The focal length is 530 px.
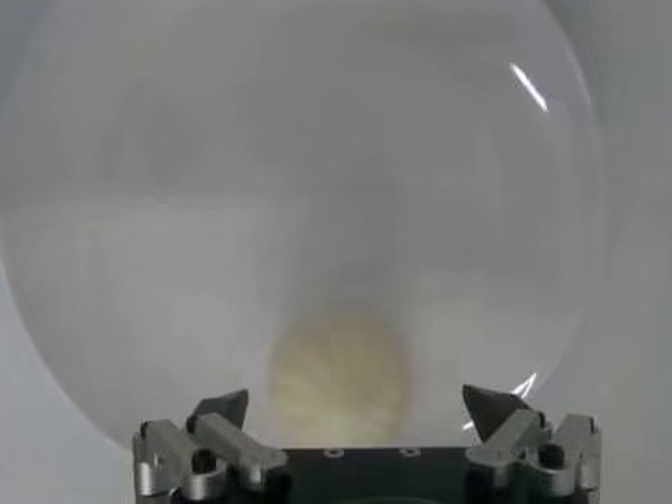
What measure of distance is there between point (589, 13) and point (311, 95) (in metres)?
0.168

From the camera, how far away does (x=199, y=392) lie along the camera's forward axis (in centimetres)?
28.8

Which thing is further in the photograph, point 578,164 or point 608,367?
point 608,367

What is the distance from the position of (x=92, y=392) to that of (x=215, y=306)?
79 millimetres

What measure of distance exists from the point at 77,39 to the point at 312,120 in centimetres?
11.5

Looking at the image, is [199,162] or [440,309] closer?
[199,162]

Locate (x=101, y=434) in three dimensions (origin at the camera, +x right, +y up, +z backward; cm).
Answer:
(-12.8, -9.9, -28.1)

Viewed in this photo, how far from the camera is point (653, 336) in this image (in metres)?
0.339

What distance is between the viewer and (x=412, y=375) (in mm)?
306

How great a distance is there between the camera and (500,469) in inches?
5.70

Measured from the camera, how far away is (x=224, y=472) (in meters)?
0.145

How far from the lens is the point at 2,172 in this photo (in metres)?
0.243

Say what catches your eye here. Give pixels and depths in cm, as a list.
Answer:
- baozi [338, 375]: 29.9 cm

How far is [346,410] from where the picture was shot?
11.89 inches

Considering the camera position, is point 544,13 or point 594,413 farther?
point 594,413

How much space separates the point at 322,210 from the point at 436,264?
72 mm

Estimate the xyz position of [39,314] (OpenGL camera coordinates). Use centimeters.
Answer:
(-14.7, -3.1, -25.8)

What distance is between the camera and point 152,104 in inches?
10.29
